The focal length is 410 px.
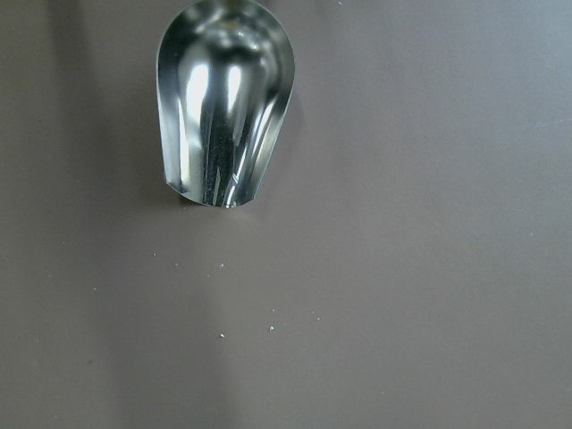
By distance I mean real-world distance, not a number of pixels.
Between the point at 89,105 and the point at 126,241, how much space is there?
111 millimetres

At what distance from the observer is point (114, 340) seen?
1.069ft

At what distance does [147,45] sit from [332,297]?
24.7cm

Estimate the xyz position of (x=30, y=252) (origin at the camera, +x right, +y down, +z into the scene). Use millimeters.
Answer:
(-202, 31, 325)

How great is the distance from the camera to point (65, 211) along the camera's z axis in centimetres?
32.5

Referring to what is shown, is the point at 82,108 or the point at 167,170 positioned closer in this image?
the point at 167,170

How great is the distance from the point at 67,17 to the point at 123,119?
9.2 centimetres

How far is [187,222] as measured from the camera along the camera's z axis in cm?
32.7

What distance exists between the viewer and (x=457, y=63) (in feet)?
1.077

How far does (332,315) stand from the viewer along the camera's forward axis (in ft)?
1.076

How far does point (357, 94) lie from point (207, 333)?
224mm

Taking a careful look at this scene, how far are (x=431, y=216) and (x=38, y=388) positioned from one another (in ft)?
1.113

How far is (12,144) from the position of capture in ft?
1.064

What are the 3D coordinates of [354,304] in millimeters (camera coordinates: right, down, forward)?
(53, 72, 328)

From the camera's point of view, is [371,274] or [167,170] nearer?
[167,170]

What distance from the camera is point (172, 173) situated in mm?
302

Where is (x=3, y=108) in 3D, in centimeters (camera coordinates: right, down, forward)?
(-22.4, -8.2, 32.4)

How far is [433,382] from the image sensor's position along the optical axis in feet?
1.081

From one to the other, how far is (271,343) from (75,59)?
0.272 metres

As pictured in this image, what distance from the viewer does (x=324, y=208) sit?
12.90 inches
